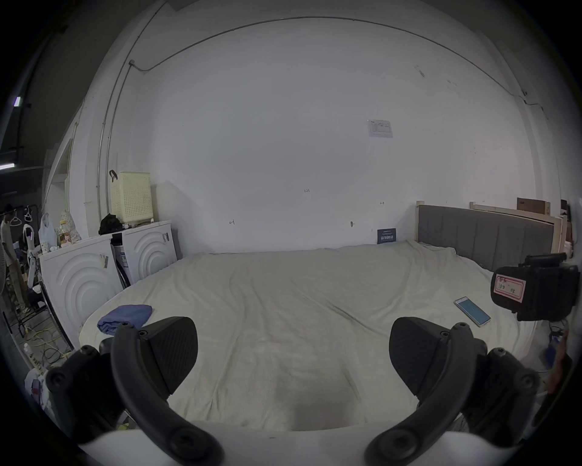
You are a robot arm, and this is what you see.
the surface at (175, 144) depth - 1311 millimeters.
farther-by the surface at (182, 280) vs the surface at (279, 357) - 467 millimeters.
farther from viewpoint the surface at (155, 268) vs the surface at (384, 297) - The surface at (155, 268).
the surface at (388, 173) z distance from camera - 1210 millimeters.
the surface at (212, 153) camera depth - 1307 millimeters.
